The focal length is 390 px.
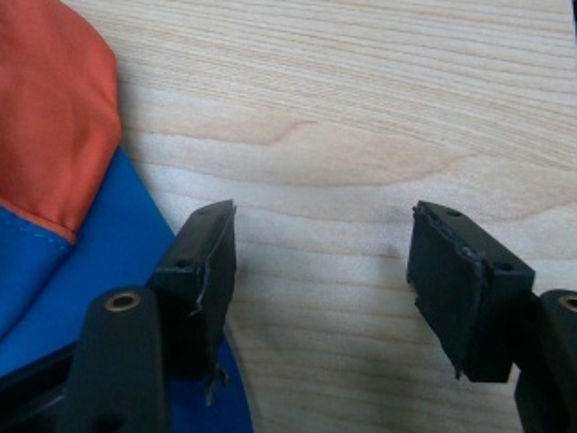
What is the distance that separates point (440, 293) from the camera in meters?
0.081

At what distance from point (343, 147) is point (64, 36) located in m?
0.094

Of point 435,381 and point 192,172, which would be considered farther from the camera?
point 192,172

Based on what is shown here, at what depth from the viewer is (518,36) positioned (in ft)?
0.506

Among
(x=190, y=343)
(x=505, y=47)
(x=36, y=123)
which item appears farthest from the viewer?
(x=505, y=47)

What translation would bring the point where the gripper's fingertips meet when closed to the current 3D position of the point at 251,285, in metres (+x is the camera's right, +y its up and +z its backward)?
(-0.018, -0.014, 0.000)

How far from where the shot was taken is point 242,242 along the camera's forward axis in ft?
0.388

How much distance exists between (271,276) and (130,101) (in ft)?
0.271

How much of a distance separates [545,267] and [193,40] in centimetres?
14.6

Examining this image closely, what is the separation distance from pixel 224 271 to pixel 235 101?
7.7 cm

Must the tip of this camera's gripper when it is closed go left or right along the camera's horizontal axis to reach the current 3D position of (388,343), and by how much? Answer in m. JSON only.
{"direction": "right", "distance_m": 0.020}

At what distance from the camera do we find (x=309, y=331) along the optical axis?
0.352 feet

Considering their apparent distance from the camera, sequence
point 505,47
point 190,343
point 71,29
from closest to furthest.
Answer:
point 190,343 → point 71,29 → point 505,47

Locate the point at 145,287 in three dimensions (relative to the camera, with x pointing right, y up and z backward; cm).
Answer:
(-2.5, -1.2, -6.8)

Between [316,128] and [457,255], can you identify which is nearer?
[457,255]

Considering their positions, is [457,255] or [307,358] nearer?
[457,255]

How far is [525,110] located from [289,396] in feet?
0.409

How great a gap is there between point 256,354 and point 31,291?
0.184 ft

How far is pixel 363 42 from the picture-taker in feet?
0.501

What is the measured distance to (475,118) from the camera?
0.138 meters

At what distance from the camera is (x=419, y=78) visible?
14.5 cm

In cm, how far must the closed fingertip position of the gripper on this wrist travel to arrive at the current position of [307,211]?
1.3

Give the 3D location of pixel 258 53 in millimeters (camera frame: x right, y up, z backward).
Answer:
(-11, 63, -150)

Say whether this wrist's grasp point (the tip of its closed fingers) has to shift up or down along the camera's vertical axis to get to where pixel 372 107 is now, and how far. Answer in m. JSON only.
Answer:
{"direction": "up", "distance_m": 0.045}

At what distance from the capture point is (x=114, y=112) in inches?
4.77

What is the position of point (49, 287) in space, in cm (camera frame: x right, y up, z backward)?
(-5.7, -1.7, -9.3)

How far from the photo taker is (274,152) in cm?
13.1
